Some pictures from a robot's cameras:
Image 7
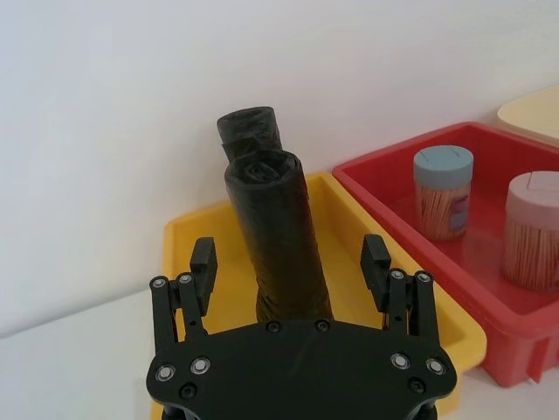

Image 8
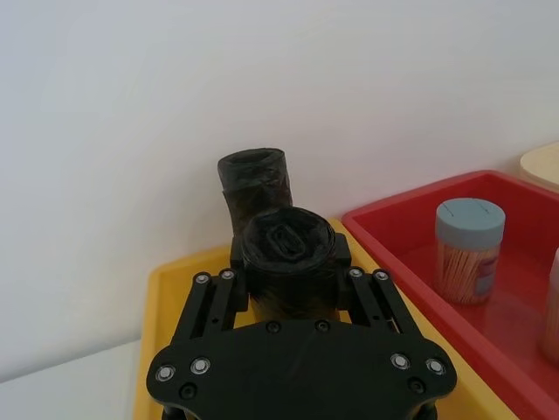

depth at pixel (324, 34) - 273 millimeters.
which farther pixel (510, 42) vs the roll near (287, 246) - Pixel (510, 42).
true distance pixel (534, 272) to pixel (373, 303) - 284 millimeters.
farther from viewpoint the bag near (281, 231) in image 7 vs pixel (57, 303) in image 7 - Pixel (57, 303) in image 7.
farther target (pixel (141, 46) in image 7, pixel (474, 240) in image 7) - Pixel (474, 240) in image 7.
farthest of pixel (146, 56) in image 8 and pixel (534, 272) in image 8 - Pixel (534, 272) in image 8.
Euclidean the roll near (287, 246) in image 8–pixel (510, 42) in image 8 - 339 millimeters.
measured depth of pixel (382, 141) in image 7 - 392 millimeters.
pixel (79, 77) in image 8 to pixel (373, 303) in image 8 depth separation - 84 millimeters.
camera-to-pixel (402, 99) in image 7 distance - 377 millimeters.
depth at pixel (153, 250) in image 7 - 374 millimeters.
